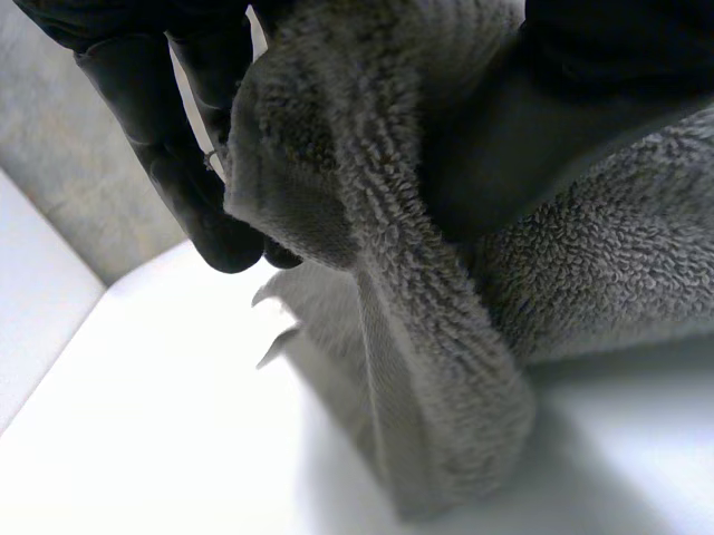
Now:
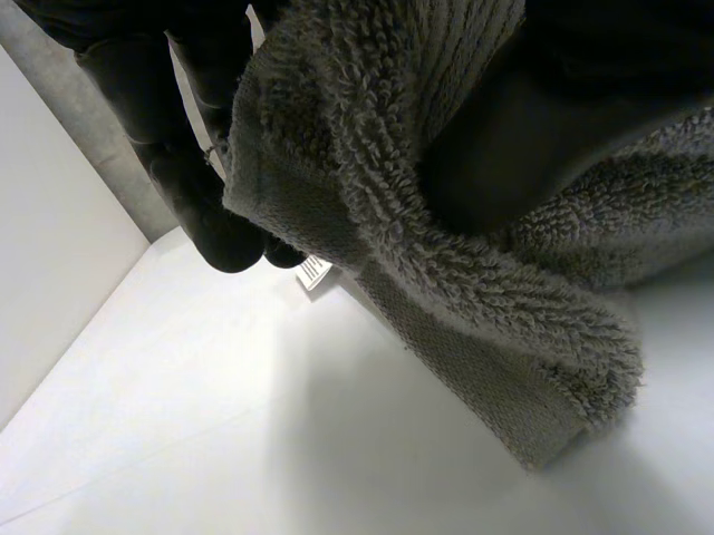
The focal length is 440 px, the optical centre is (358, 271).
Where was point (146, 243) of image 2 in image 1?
[103, 287]
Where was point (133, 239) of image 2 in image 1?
[87, 285]
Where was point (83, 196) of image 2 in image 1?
[32, 247]
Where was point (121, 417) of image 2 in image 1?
[69, 498]
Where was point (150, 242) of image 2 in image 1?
[106, 286]
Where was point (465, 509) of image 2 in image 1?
out of view
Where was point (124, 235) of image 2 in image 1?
[78, 283]
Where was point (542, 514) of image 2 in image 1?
out of view
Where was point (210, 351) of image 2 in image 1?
[159, 422]
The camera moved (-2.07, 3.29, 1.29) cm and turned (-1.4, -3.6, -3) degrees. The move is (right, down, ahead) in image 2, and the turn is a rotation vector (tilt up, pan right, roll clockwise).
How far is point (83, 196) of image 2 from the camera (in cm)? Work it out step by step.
Same point in image 1: (32, 247)
Lens distortion: small
Corrected for the turn = (32, 247) rotated by (1.4, 3.6, 3) degrees = (74, 222)
Shift in y = 222 - 196 = 26 px
Pixels from centre = 222 - 271 = -49 px
Depth = (focal length * move down - pixels from centre * move ahead) / shift = (440 * 3.29 - (-49) * 1.29) / 26 = (1447.6 - (-63.21)) / 26 = 1510.81 / 26 = 58.1 cm
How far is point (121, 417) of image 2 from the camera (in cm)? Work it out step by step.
Same point in image 1: (69, 498)
Lens distortion: small
Corrected for the turn = (69, 498) rotated by (1.4, 3.6, 3) degrees = (100, 462)
Shift in y = 462 - 417 = 45 px
Pixels from centre = 462 - 271 = 191 px
Depth = (focal length * move down - pixels from centre * move ahead) / shift = (440 * 3.29 - 191 * 1.29) / 45 = (1447.6 - 246.39) / 45 = 1201.21 / 45 = 26.7 cm
